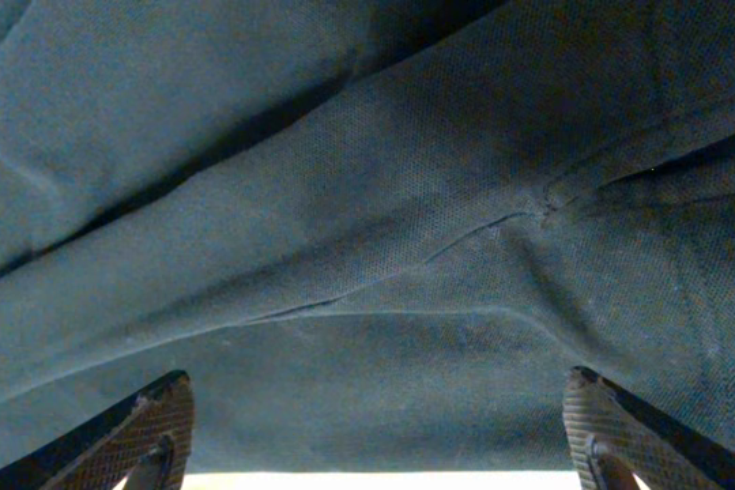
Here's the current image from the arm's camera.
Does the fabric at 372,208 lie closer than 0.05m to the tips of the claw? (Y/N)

N

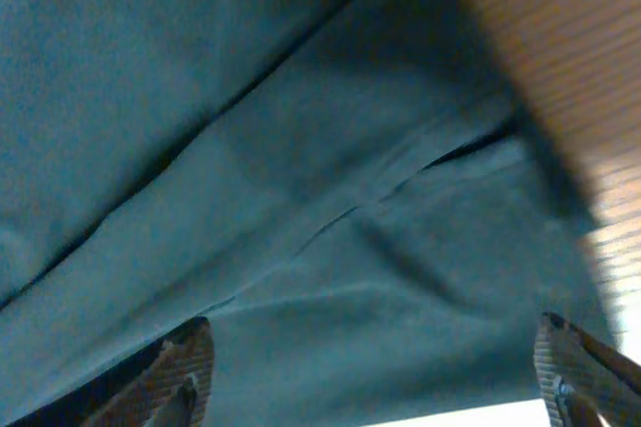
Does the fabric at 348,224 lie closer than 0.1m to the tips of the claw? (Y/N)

Y

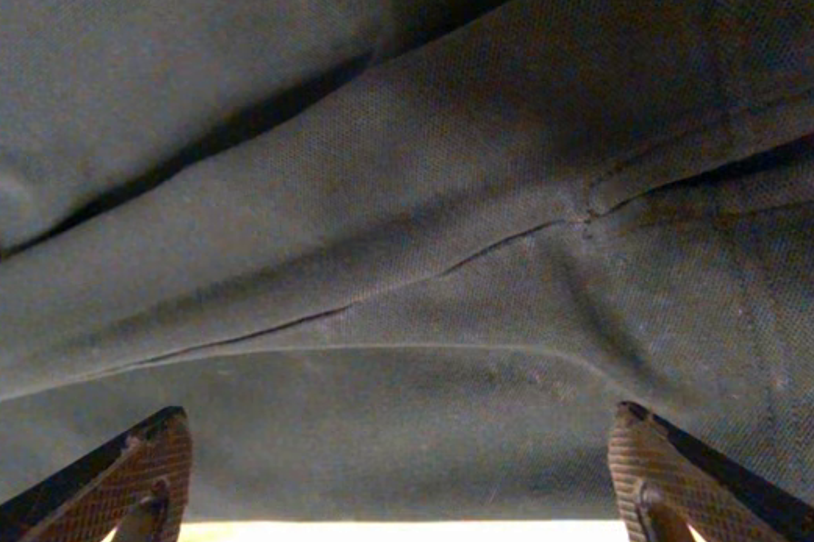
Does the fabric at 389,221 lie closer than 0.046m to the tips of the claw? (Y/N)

N

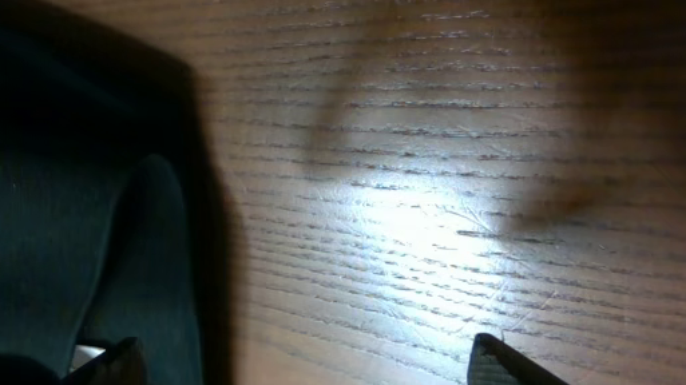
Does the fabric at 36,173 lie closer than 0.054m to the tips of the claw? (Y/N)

N

